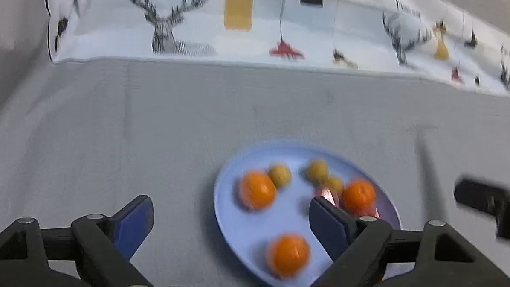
**Counting pixel columns from the left edge, does the orange fruit at column 255, row 187 sit in a higher-numbered column than the large orange at column 360, row 193?**
No

**Splitting the image down the middle, would the left piece hold less or more of the large orange at column 360, row 193 than the right piece?**
Less

